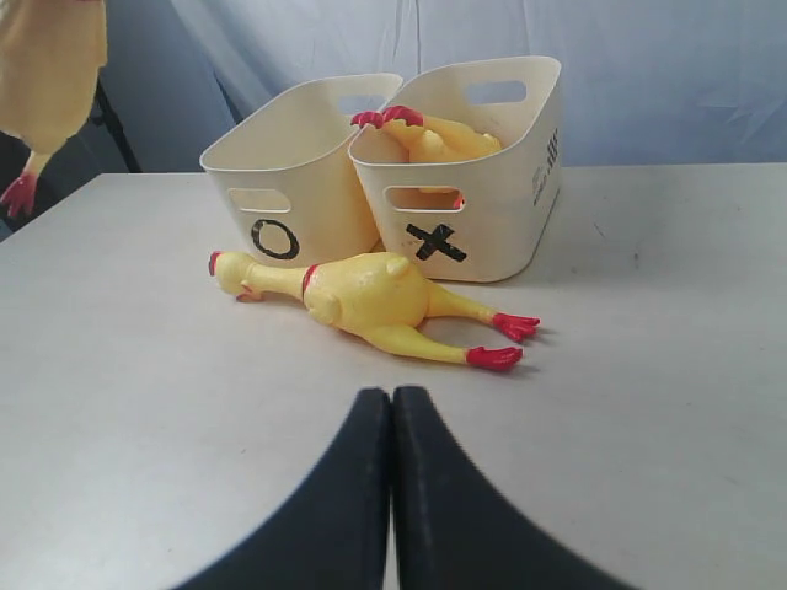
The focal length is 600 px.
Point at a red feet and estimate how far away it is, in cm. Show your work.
Position in the image: (501, 359)
Opposite edges: (466, 359), (520, 359)
Apparent span = 520 - 466 = 54 px
Physical span ≈ 4.5 cm
Distance = focal length * physical span / apparent span = 600 * 4.5 / 54 = 50.0 cm
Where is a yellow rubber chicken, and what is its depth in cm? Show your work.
Position in the image: (375, 295)
Opposite edges: (358, 335), (388, 252)
Apparent span = sqrt((388 - 358)^2 + (335 - 252)^2) = 88 px
Physical span ≈ 8.2 cm
Distance = focal length * physical span / apparent span = 600 * 8.2 / 88 = 55.9 cm
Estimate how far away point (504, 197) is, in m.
0.540
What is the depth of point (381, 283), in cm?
54.0
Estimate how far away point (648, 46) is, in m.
0.758
